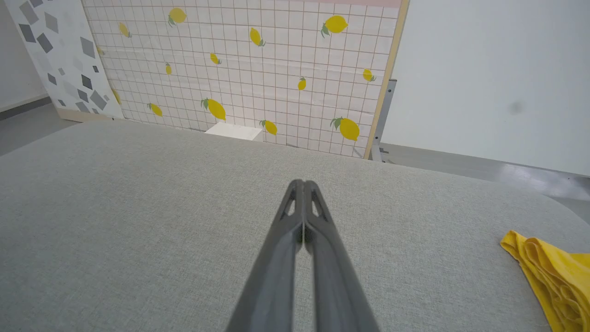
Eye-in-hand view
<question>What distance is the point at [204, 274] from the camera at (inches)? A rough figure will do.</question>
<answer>Estimated at 9 in.</answer>
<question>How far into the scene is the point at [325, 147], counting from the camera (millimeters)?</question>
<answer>The point at [325, 147] sits about 970 mm away.</answer>
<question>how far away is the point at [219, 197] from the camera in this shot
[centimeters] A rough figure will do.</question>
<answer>Looks like 31 cm.</answer>
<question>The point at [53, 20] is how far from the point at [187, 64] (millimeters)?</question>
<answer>roughly 713 mm</answer>
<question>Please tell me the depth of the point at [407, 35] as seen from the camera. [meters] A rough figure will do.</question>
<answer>Estimated at 0.83 m.</answer>
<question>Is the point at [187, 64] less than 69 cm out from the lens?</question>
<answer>No</answer>
